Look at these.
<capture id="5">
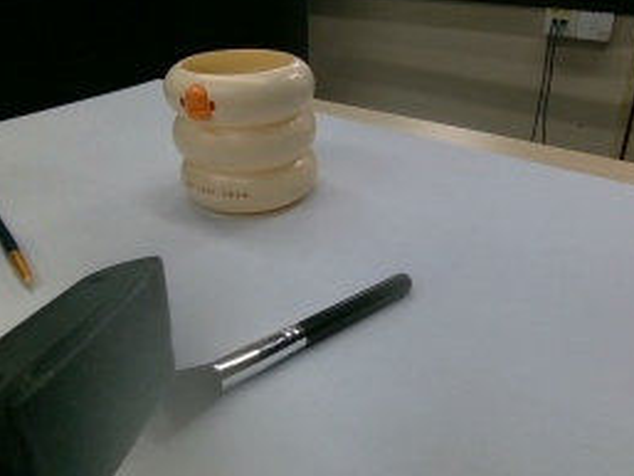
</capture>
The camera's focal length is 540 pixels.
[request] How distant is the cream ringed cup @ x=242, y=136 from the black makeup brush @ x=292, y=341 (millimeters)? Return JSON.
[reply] {"value_mm": 157}
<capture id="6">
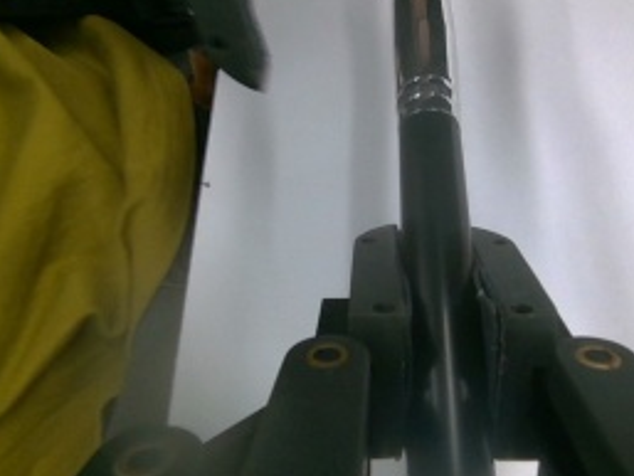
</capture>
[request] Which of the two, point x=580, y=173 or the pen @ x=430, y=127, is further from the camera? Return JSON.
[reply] {"value": "point x=580, y=173"}
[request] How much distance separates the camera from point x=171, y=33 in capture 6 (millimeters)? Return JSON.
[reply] {"value_mm": 403}
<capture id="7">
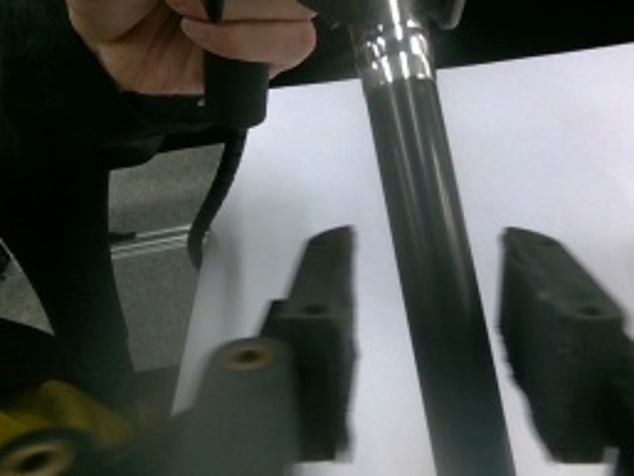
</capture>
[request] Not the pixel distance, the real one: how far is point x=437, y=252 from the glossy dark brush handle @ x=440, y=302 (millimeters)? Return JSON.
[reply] {"value_mm": 8}
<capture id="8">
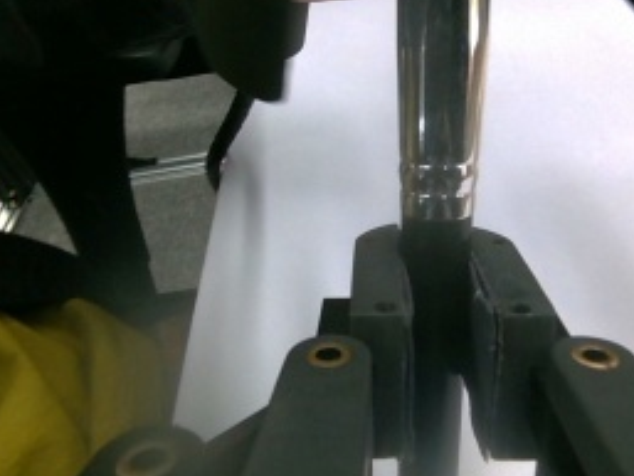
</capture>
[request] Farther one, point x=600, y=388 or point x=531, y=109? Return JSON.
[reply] {"value": "point x=531, y=109"}
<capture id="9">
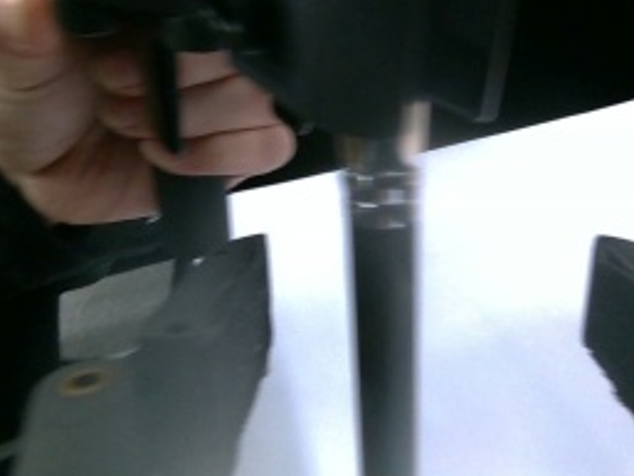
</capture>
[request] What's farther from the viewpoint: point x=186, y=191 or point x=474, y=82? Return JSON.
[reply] {"value": "point x=186, y=191"}
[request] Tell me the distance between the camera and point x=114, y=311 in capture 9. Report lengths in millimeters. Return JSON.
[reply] {"value_mm": 1776}
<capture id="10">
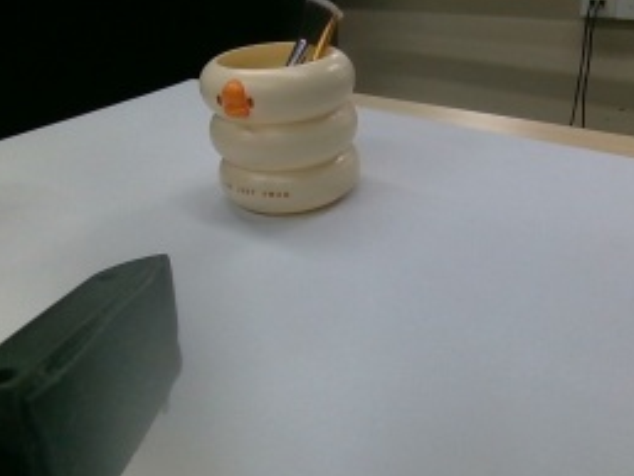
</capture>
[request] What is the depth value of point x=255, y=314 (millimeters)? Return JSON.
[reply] {"value_mm": 286}
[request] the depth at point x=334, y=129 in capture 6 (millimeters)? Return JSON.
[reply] {"value_mm": 207}
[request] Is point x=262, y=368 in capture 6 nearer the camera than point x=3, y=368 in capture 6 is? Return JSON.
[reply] {"value": true}
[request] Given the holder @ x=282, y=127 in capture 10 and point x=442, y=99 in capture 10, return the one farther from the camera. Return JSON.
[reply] {"value": "point x=442, y=99 in capture 10"}
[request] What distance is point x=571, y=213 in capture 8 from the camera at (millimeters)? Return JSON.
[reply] {"value_mm": 274}
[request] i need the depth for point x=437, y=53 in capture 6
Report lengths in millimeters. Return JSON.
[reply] {"value_mm": 116}
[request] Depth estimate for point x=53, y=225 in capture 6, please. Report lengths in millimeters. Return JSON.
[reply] {"value_mm": 276}
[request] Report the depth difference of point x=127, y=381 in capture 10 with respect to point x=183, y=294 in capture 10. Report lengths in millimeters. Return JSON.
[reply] {"value_mm": -232}
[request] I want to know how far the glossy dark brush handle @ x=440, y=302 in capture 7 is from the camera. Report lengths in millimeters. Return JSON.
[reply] {"value_mm": 85}
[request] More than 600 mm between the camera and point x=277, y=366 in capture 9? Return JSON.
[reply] {"value": false}
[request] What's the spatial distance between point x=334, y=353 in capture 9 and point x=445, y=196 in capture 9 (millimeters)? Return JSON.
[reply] {"value_mm": 198}
